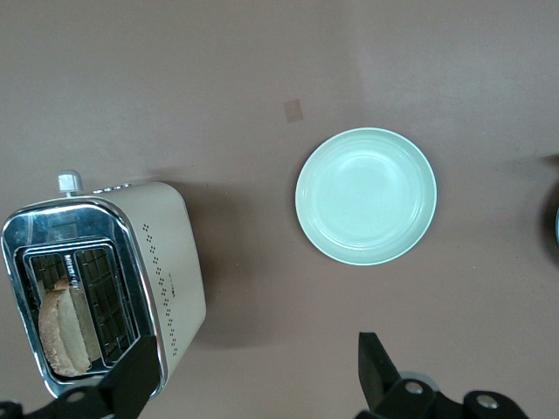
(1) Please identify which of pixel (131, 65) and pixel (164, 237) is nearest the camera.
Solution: pixel (164, 237)
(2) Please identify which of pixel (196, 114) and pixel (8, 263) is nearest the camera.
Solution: pixel (8, 263)
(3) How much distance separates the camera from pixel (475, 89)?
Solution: 18.4 inches
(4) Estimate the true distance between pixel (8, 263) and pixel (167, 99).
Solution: 11.4 inches
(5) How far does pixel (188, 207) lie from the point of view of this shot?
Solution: 20.7 inches
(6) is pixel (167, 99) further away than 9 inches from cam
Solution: yes
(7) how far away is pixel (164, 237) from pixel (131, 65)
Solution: 10.5 inches
